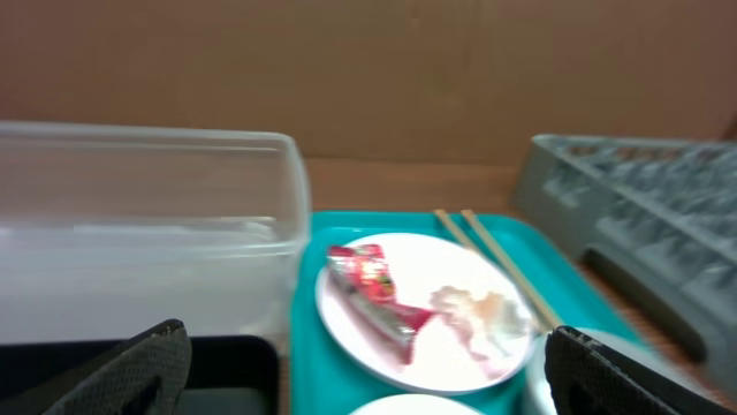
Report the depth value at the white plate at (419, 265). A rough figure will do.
Roughly 386 mm.
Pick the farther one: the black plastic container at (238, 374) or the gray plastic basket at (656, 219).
The gray plastic basket.
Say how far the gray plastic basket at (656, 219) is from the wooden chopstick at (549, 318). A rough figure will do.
Roughly 157 mm.
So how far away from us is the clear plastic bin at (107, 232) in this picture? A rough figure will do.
Roughly 373 mm.
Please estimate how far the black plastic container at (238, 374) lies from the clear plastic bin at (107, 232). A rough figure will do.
Roughly 232 mm.
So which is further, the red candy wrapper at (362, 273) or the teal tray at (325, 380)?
The red candy wrapper.
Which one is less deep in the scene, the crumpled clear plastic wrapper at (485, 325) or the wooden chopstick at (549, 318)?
The crumpled clear plastic wrapper.
